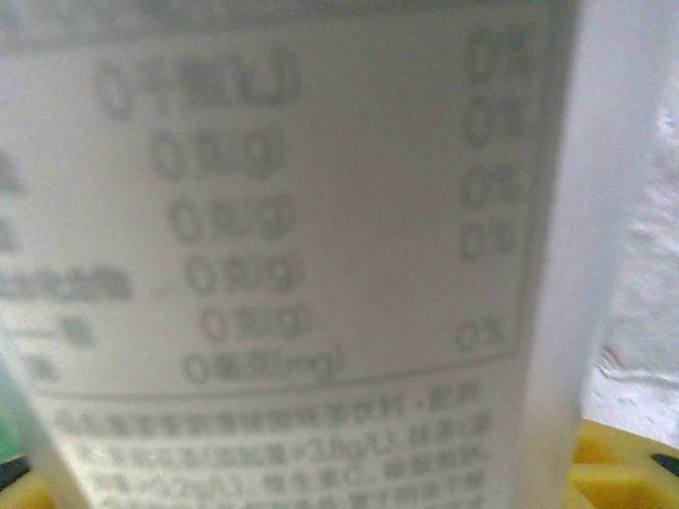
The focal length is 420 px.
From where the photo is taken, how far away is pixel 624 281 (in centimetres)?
9.6

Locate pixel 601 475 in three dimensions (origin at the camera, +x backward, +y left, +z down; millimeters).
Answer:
(-58, -37, 31)

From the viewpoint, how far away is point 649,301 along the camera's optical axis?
0.098 metres

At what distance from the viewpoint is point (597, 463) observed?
0.059 meters

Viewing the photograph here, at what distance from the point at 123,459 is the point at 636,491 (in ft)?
0.221

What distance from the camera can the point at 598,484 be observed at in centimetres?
5.8

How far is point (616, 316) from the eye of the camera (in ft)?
0.329

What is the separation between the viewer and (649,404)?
0.114 meters

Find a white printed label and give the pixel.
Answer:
[298, 266]

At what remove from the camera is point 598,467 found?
5.9 centimetres

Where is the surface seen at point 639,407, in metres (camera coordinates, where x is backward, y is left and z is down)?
(-0.114, -0.083, 0.043)

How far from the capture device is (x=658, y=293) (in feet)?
0.318
